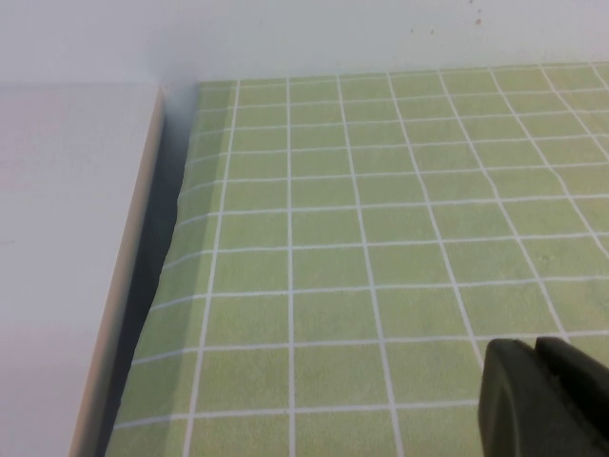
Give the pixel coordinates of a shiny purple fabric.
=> no shiny purple fabric in this image
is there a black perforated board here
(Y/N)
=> N
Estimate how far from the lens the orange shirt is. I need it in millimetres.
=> not in this picture
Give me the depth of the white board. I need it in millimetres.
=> 382 millimetres
